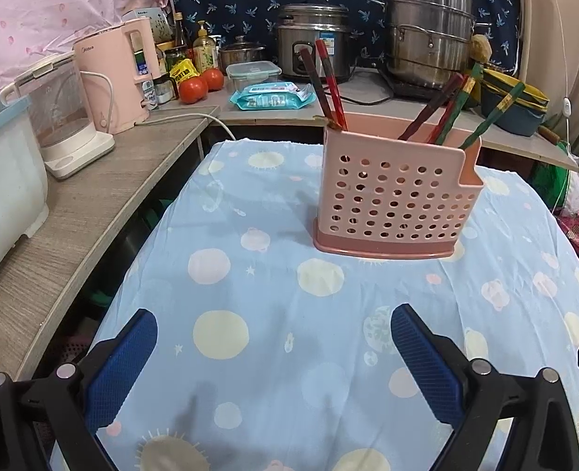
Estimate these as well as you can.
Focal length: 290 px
> between the pink perforated utensil holder at (x=397, y=196) and the pink kettle at (x=117, y=80) which is further from camera
pink kettle
> how far away is the wooden counter at (x=84, y=220) from the camera in this shot
Answer in cm. Leave out the unit.
30
> Does point (x=100, y=421) lie farther from the camera than the blue patterned cloth at (x=271, y=295)? Return a boolean.
False
> Am I right that point (x=317, y=59) is closer to the camera than point (x=104, y=96), or not? Return a boolean.
False
> How far does point (x=307, y=425) lie from the point of view of this shot, in cm? Leave out the unit.
19
> Estimate the distance from the camera to point (x=351, y=79). Answer in cm. Leave out the unit.
86
> Estimate the real-world distance between the wooden counter at (x=84, y=220) and the blue patterned cloth at (x=271, y=295). Answer in cm. Leave out the unit.
26
> Is point (x=263, y=452) or is point (x=191, y=233) the farther one from the camera?
point (x=191, y=233)
